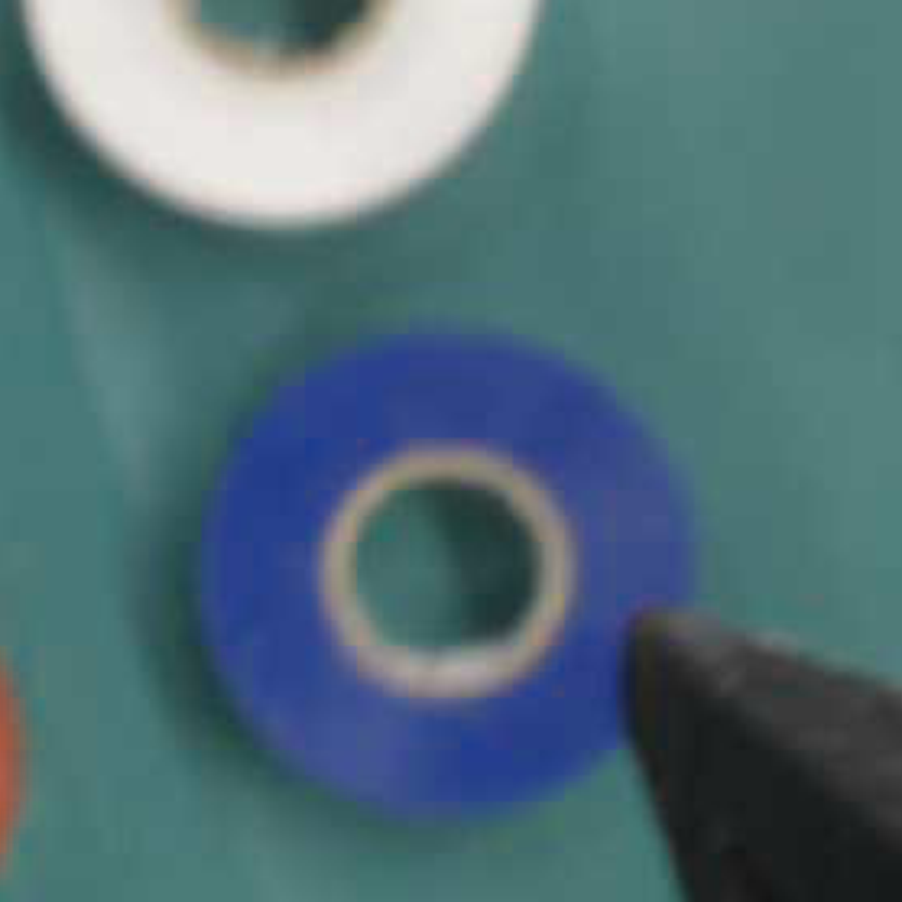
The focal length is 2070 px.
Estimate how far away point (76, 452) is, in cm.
33.0
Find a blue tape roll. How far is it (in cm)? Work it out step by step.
Pixel: (436, 400)
Opposite edges: (338, 786), (539, 354)
Span in the image = √((539 - 338)² + (786 - 354)²) = 476 px
Actual span ≈ 7.2 cm
Depth = focal length · actual span / span in the image = 2070 · 7.2 / 476 = 31.3 cm
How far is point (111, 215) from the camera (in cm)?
32.7
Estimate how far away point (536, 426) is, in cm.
31.0
